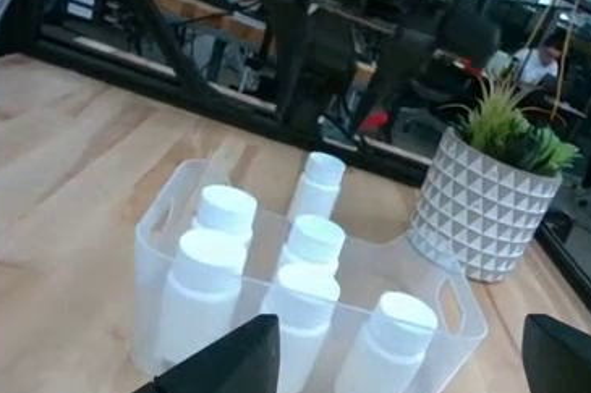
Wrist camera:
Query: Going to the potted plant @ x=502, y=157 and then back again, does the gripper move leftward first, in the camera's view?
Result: No.
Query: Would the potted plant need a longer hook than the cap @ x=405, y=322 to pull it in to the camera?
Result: Yes.
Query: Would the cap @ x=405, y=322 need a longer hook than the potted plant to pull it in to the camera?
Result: No.
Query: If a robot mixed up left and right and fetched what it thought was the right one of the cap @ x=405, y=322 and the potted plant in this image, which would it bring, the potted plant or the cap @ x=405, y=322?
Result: The cap.
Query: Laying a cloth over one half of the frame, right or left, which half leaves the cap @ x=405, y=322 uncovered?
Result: Left.
